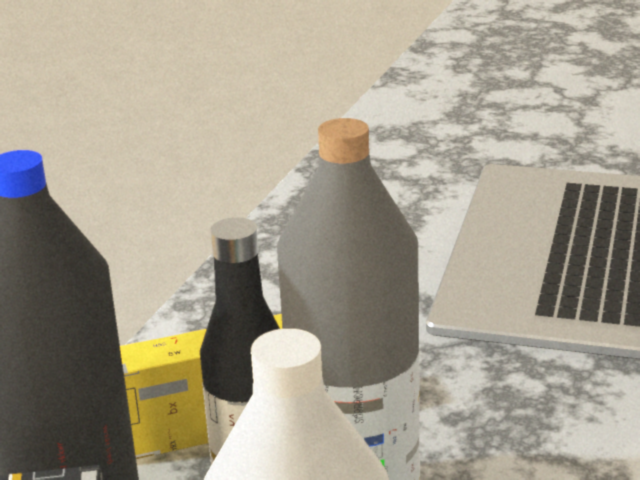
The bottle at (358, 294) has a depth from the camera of 29.9 in.
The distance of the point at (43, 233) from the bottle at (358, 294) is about 7.4 in.
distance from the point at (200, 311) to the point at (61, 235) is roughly 17.1 in
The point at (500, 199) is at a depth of 51.7 in.
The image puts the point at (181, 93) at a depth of 150.9 in.
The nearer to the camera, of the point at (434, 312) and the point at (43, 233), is the point at (43, 233).
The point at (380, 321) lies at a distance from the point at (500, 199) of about 22.3 in.
